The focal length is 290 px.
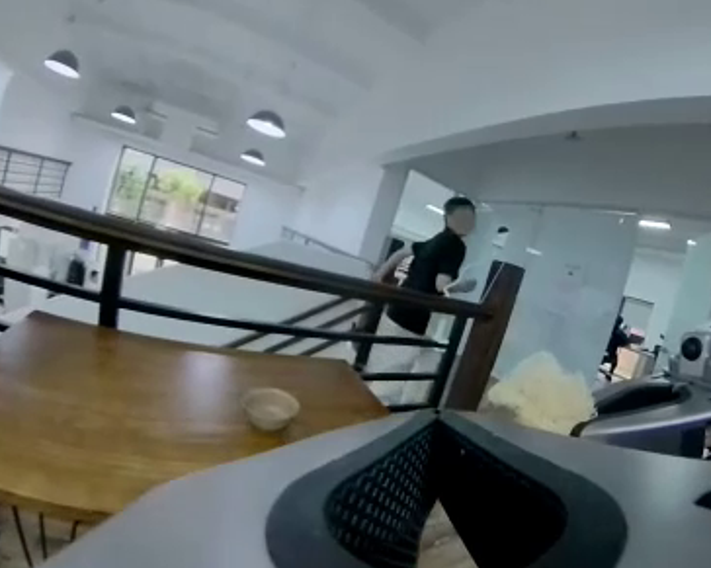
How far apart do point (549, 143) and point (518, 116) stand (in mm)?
1396

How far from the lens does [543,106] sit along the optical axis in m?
1.29

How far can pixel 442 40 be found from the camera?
7.982 ft

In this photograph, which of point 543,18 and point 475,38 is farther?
point 475,38

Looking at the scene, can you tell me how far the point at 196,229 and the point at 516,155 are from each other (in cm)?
679.4

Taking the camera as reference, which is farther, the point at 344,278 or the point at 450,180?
the point at 450,180

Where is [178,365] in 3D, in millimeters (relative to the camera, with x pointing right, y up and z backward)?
(-470, -214, -752)

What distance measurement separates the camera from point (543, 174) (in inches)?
113.56

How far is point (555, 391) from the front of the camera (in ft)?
0.46

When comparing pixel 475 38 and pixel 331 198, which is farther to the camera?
pixel 331 198

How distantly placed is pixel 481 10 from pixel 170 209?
7081 millimetres

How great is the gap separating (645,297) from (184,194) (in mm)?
10168

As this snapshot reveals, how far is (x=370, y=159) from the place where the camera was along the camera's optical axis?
140.43 inches

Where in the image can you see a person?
[442, 258]

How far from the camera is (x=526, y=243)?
135.32 inches

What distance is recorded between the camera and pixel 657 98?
70.8cm

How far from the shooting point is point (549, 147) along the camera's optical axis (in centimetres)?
242.2

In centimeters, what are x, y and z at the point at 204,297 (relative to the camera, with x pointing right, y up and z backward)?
(-121.7, -11.6, -236.3)

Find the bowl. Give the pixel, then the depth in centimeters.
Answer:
(270, 408), 65.6 centimeters
